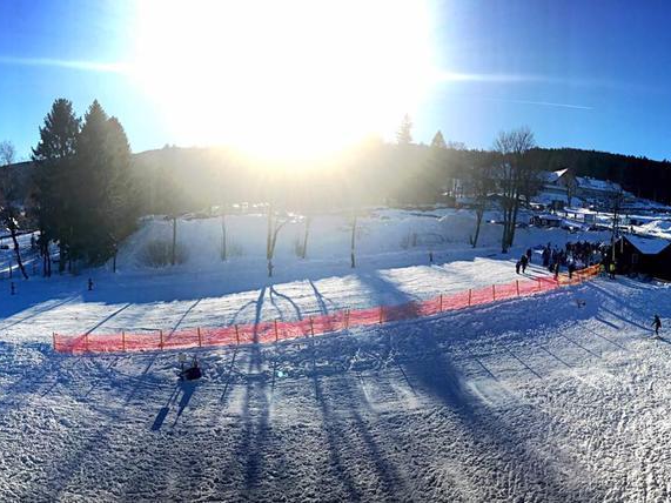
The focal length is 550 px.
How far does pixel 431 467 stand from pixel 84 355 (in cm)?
1465

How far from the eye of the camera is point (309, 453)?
14105mm

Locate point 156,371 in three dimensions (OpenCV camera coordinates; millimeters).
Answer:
(-6432, 4327, 19542)

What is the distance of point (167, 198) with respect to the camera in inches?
2371

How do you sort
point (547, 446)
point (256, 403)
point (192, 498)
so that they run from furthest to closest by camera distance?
point (256, 403), point (547, 446), point (192, 498)

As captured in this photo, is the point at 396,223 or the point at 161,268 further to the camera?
the point at 396,223

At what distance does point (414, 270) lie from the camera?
4105 cm

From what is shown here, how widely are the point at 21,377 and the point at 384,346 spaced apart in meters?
13.4

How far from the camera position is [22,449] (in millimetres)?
14147

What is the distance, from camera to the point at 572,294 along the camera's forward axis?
29.9 meters

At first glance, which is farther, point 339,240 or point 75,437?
point 339,240

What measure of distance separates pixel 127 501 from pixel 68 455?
284 cm

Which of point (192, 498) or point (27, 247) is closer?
point (192, 498)

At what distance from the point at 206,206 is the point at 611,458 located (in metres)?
61.9

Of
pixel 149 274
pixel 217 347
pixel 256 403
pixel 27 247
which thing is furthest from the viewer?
pixel 27 247

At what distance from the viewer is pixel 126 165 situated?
51765 mm

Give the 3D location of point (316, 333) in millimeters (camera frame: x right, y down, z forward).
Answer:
(-841, 3557, 23846)

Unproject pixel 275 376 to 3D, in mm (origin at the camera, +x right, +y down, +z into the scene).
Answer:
(-2141, 4435, 19377)

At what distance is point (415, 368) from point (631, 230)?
2402 inches

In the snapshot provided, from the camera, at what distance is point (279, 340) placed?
75.4 ft

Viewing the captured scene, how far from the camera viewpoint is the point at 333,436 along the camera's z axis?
588 inches

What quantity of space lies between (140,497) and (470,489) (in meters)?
7.50

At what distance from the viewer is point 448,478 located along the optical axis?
1302 centimetres
